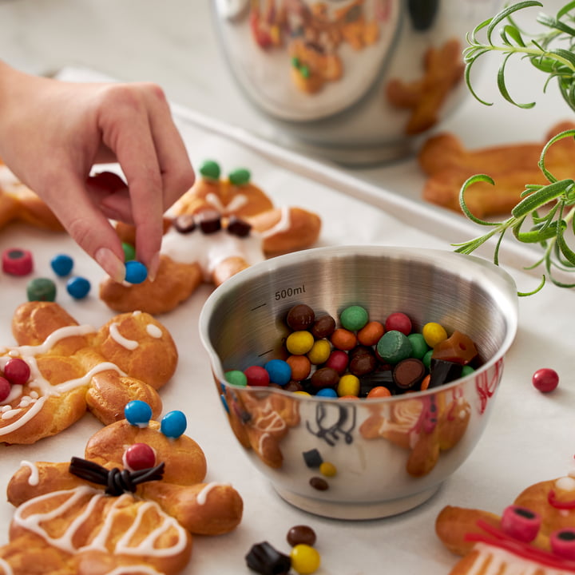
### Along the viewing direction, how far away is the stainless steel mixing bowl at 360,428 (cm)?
50.6 cm

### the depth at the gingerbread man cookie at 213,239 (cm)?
71.6 cm

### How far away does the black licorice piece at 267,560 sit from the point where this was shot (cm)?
52.2 cm

